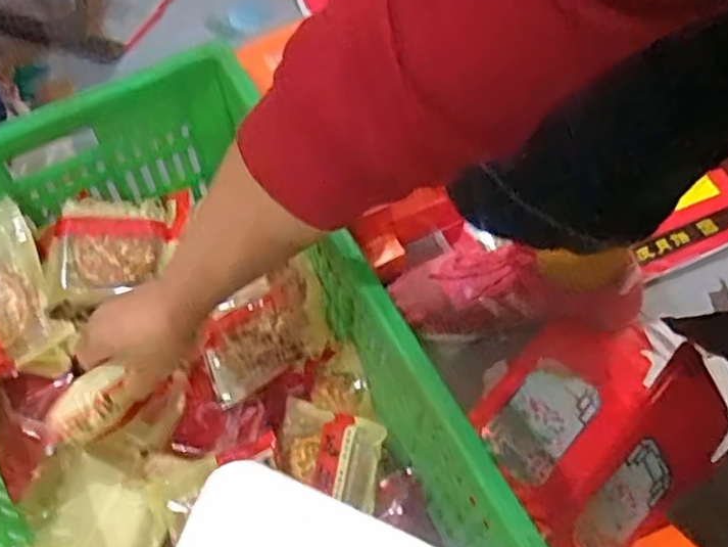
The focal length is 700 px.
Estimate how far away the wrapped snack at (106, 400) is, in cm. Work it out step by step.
Opposite edges: (48, 439), (133, 376)
Actual size: about 8.1 cm
Apparent size = sqrt((133 - 48)^2 + (439 - 376)^2) = 106 px
Depth = focal length * actual size / apparent size = 700 * 8.1 / 106 = 53.5 cm
